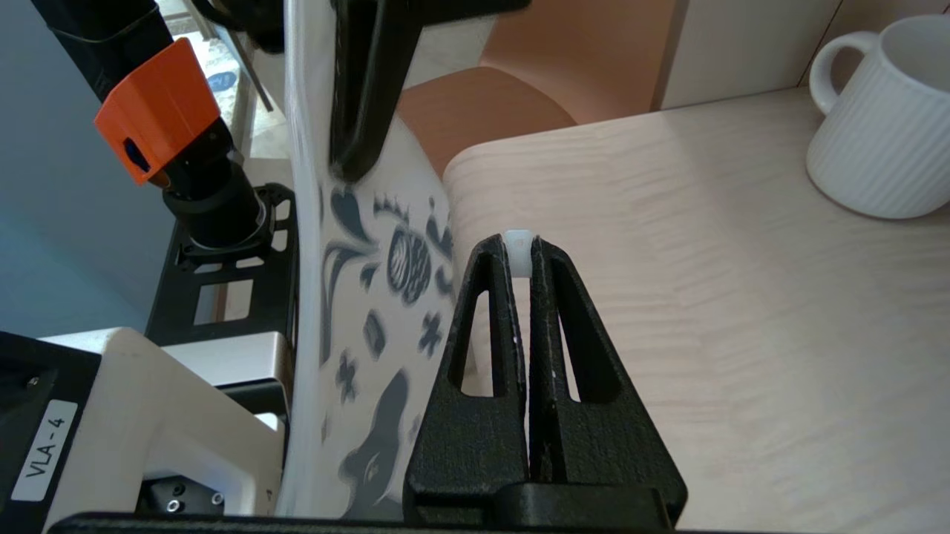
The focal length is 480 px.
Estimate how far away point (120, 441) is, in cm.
23.9
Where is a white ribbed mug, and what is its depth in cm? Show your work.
Position in the image: (879, 149)
Edges: (878, 35), (878, 216)
Size in the image = 216 - 35 = 181 px
True size ≈ 11.5 cm
Distance = focal length × true size / size in the image = 480 × 11.5 / 181 = 30.5 cm
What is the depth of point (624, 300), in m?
0.307
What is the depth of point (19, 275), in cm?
83.0
